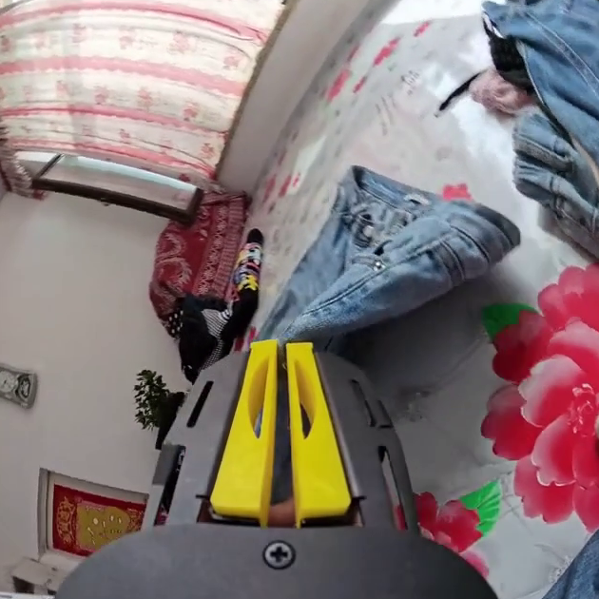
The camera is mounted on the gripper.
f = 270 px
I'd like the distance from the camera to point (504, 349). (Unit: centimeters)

22.4 centimeters

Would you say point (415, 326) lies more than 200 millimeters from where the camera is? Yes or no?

Yes

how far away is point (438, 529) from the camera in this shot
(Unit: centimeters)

18.8 centimeters

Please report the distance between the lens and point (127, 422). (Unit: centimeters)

184.7 centimeters

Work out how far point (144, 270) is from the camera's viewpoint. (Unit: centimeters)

225.4 centimeters

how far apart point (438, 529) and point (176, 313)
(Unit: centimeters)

220.3 centimeters

